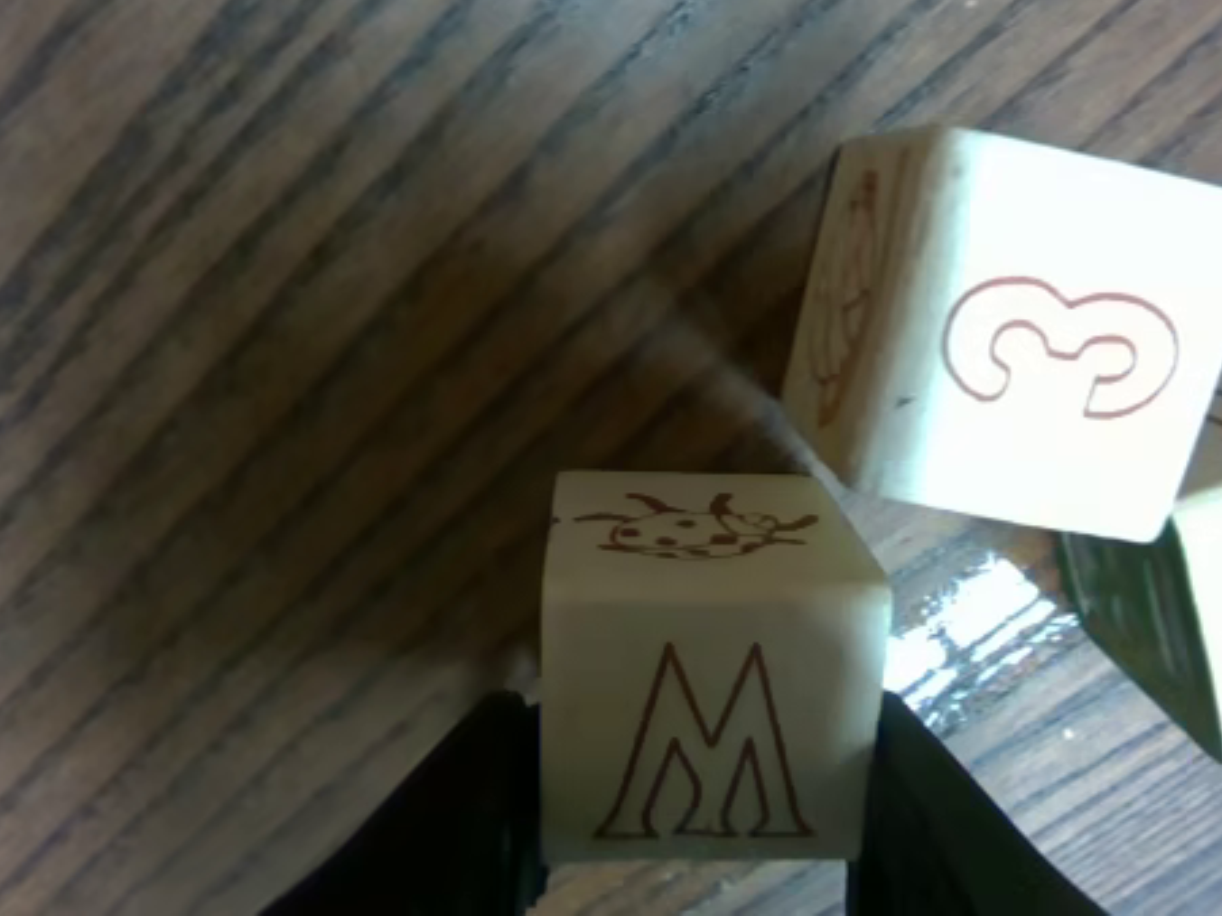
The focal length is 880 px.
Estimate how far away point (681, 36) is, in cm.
9.0
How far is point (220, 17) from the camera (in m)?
0.086
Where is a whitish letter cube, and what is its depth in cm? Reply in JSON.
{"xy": [716, 581], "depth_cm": 7.8}
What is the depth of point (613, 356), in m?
0.099
